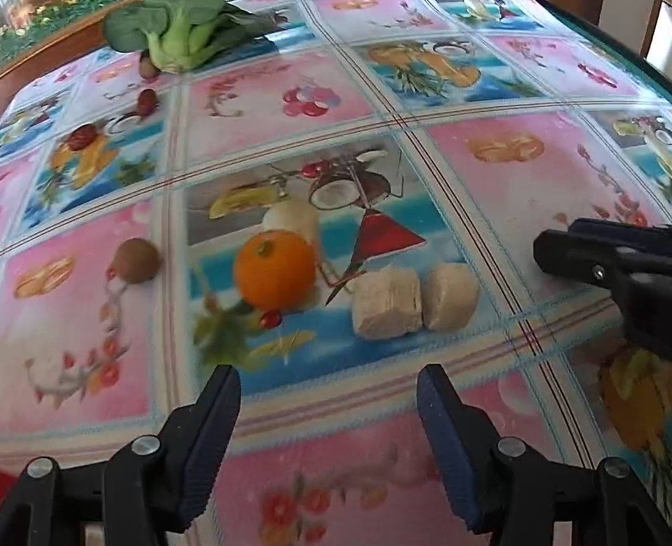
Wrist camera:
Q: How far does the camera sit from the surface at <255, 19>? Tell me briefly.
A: The surface at <255, 19> sits 0.290 meters from the camera.
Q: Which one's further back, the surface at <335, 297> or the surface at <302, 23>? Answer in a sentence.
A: Between the surface at <335, 297> and the surface at <302, 23>, the one lying at greater depth is the surface at <302, 23>.
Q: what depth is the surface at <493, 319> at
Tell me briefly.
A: The depth of the surface at <493, 319> is 0.145 meters.
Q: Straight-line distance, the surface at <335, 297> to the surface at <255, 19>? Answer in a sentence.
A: The distance from the surface at <335, 297> to the surface at <255, 19> is 0.289 meters.
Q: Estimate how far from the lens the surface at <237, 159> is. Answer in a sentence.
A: The distance between the lens and the surface at <237, 159> is 0.213 meters.
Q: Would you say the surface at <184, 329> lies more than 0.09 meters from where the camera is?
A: yes
